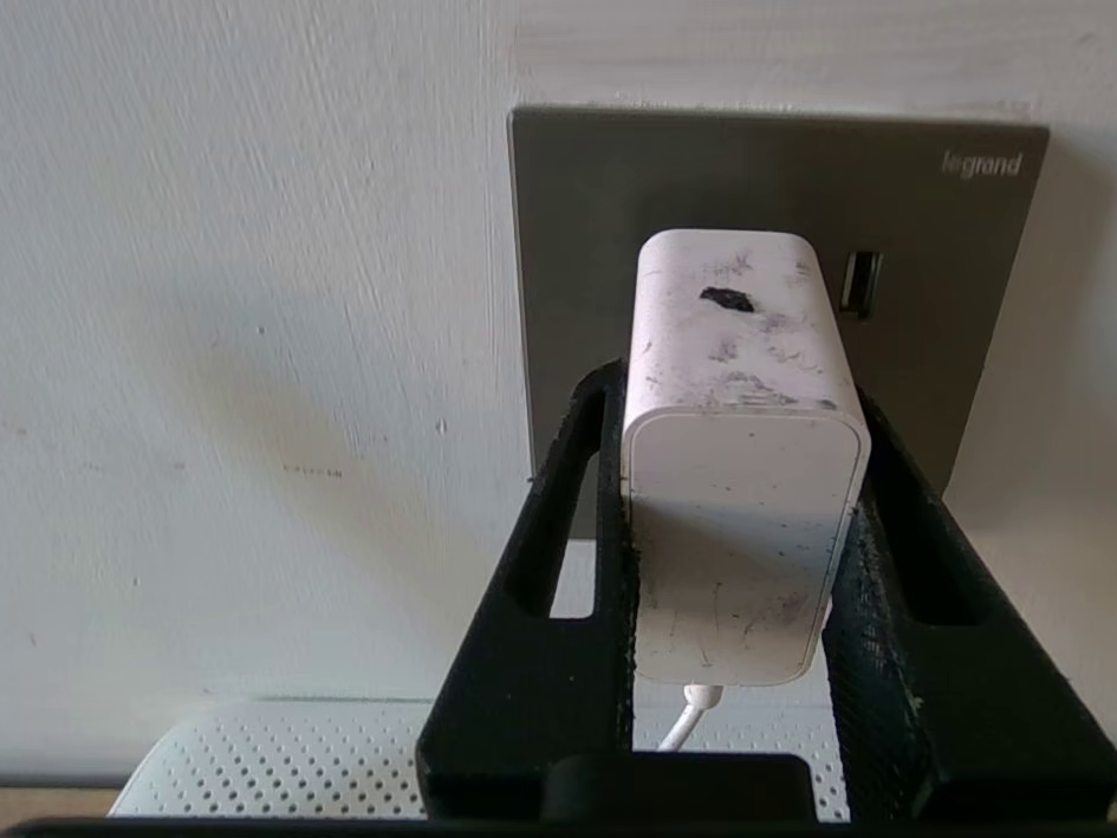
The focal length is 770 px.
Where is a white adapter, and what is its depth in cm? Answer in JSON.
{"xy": [742, 459], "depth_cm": 9.3}
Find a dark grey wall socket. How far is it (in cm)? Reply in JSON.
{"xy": [606, 223], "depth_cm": 13.3}
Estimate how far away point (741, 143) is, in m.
0.13
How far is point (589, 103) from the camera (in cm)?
13.1
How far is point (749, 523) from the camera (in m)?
0.10
